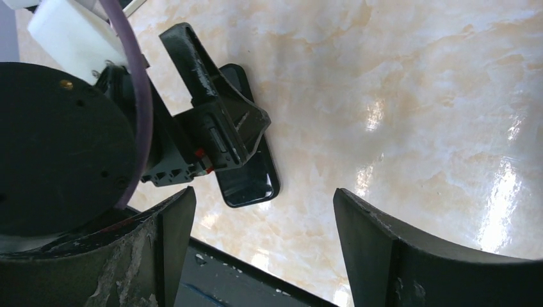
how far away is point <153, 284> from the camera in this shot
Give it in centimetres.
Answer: Somewhere near 9.5 cm.
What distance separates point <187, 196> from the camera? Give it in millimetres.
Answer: 133 mm from the camera.
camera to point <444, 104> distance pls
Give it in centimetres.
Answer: It's roughly 21.3 cm from the lens.
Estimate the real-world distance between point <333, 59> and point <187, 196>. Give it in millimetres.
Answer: About 185 mm, straight-line.
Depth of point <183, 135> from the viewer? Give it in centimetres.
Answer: Maybe 19.5 cm.
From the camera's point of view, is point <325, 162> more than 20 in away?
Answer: nope
